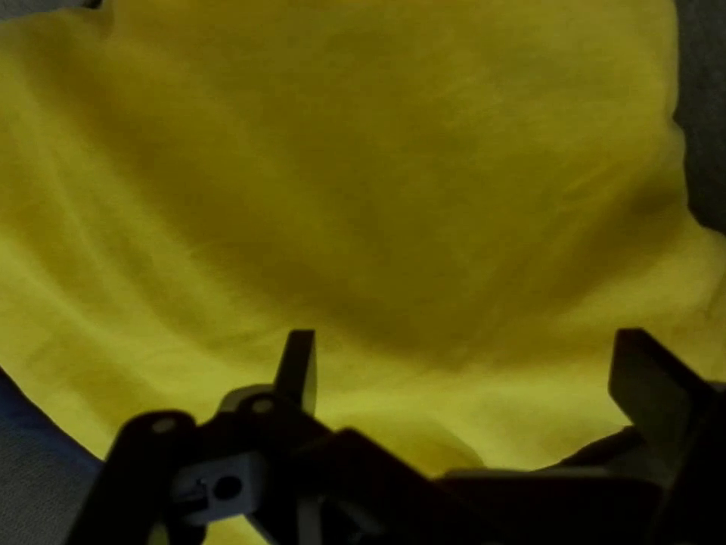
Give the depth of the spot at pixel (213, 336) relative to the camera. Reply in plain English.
The depth is 9.4 in.

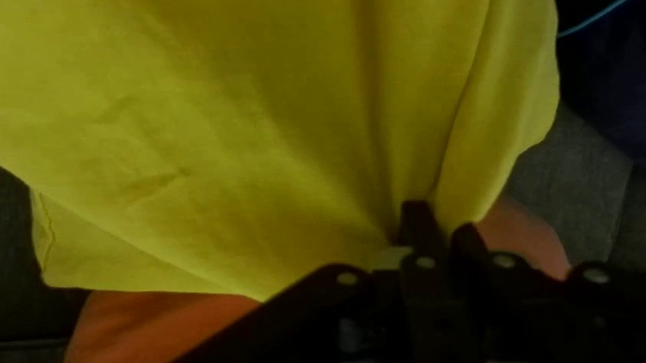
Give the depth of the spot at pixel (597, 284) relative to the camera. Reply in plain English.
The depth is 4.6 in.

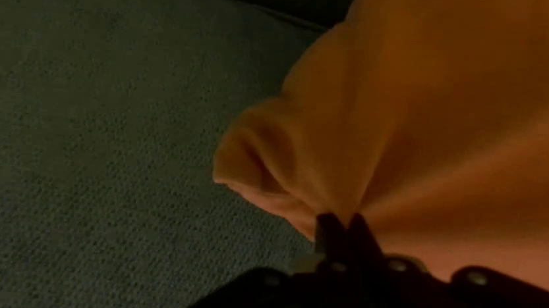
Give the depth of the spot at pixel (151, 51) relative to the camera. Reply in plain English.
The depth is 11.8 in.

